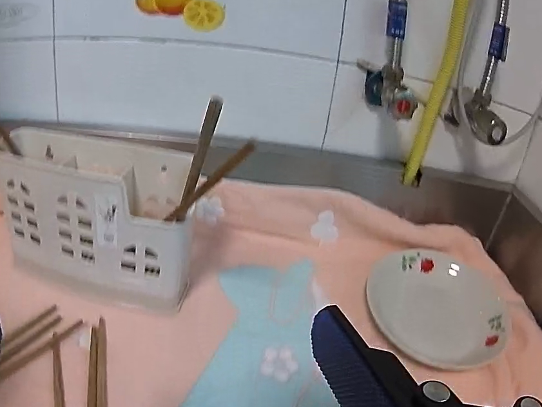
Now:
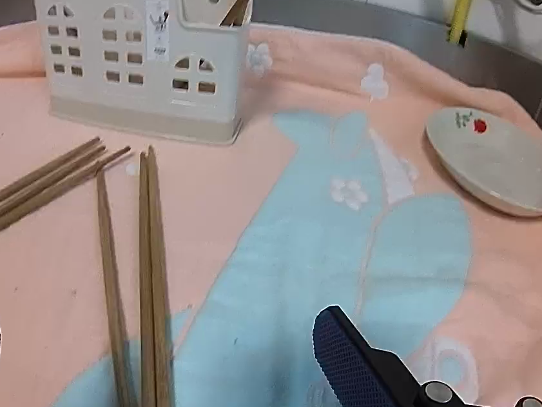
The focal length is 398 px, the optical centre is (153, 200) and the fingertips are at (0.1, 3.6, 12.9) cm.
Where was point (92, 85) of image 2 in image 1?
[49, 254]
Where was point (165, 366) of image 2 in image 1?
out of view
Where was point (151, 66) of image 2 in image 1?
[101, 249]
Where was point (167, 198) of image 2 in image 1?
[113, 373]
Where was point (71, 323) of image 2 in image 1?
out of view
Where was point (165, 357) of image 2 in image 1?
out of view
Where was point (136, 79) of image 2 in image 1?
[88, 257]
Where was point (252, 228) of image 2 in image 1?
out of view
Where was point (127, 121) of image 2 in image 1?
[81, 288]
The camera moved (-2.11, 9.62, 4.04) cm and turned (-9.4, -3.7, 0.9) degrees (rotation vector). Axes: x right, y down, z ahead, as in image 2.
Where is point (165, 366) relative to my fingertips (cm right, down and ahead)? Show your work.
In image 1: out of view, so can't triangulate
Depth ~ 18.7 cm
Right of the camera ~ 0.6 cm
Down from the camera ~ 8.3 cm
From the fingertips = (right, down, depth) - fingertips = (0.6, 8.3, 18.7) - (0.1, 3.6, 12.9) = (0.5, 4.7, 5.8) cm
If I closed now, would that point be between the fingertips? no
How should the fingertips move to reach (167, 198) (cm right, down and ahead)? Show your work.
In image 1: (113, 373)
Lens distortion: too large to triangulate
Depth ~ 29.1 cm
Right of the camera = (x - centre x) * depth / focal length = (167 - 153) * 29.1 / 398 = 1.0 cm
Down from the camera = (y - centre y) * depth / focal length = (198 - 200) * 29.1 / 398 = -0.1 cm
From the fingertips = (right, down, depth) - fingertips = (1.0, -0.1, 29.1) - (0.1, 3.6, 12.9) = (0.9, -3.7, 16.2) cm
If I closed now, would that point be between the fingertips? no
